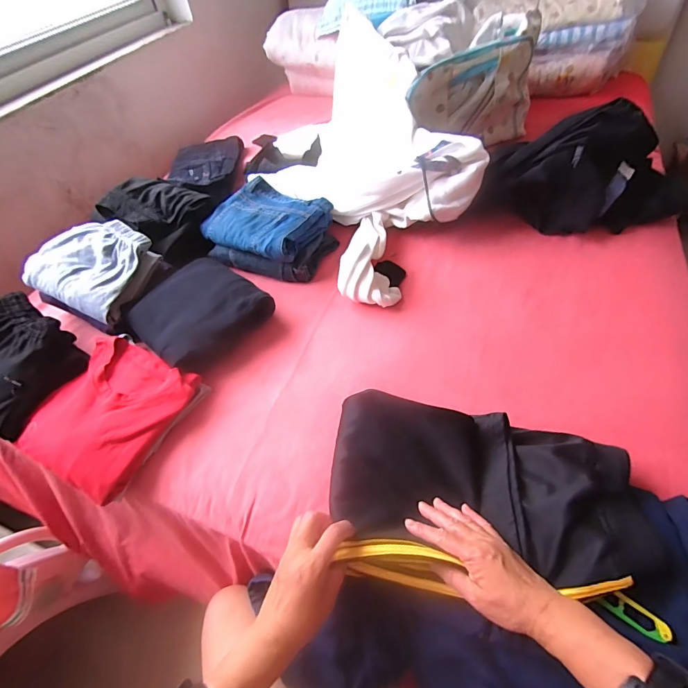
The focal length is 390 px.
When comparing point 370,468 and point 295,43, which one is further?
point 295,43

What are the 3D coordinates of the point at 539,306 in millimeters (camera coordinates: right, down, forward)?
(363, -69, 720)

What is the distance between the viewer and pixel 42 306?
0.788 meters

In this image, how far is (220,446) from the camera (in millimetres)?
602

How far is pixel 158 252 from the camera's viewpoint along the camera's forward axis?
810 mm

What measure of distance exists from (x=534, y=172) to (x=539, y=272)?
21.2 centimetres

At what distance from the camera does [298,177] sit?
96.3 centimetres

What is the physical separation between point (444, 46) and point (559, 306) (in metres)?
0.729

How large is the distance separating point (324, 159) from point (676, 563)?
1.021 metres

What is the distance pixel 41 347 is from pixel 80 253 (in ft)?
0.683

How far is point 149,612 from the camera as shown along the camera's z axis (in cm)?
101.5

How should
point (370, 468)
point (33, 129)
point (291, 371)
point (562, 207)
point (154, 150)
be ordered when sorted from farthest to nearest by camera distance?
point (154, 150) > point (33, 129) > point (562, 207) > point (291, 371) > point (370, 468)

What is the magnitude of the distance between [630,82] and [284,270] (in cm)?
140.2

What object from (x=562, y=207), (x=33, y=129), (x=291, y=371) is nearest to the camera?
(x=291, y=371)

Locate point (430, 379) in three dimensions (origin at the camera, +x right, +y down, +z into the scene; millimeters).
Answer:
(145, 60, 648)

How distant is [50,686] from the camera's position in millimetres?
878

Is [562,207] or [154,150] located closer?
[562,207]

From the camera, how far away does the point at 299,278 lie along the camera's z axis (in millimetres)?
803

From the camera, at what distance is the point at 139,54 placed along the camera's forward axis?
3.888ft

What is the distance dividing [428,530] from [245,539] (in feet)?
0.842

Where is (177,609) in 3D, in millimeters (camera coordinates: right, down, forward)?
(-447, 714, 1039)

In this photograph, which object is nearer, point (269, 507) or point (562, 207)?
point (269, 507)

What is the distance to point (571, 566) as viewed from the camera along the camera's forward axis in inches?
17.00
